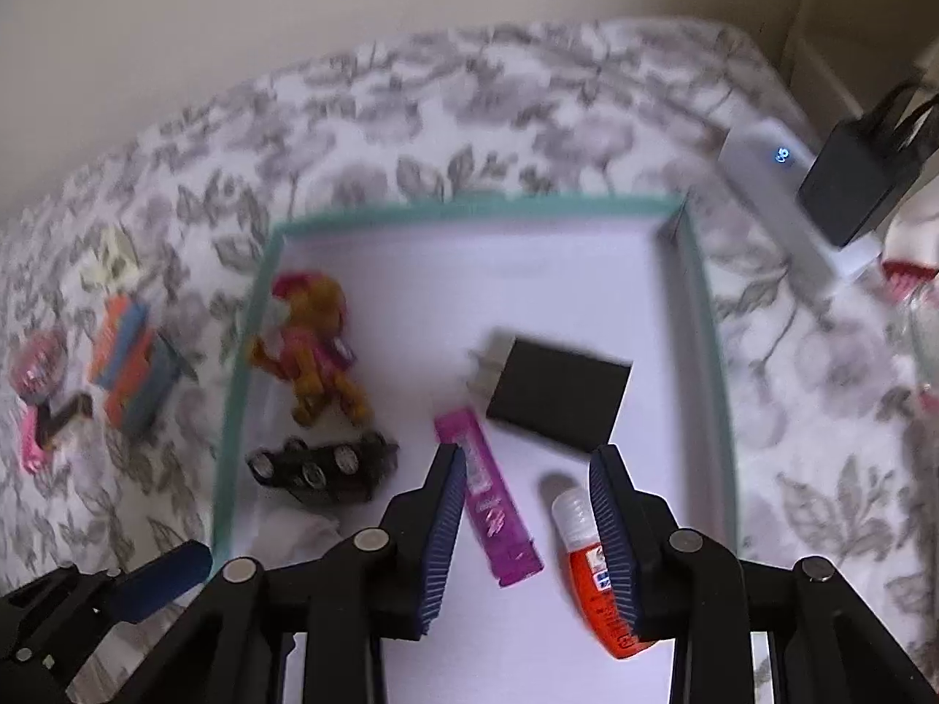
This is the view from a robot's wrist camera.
The width across the black wall charger works out to 50 mm.
As the crow flies, the pink tube near x=490, y=496 to the black wall charger near x=559, y=401 is 49 mm.
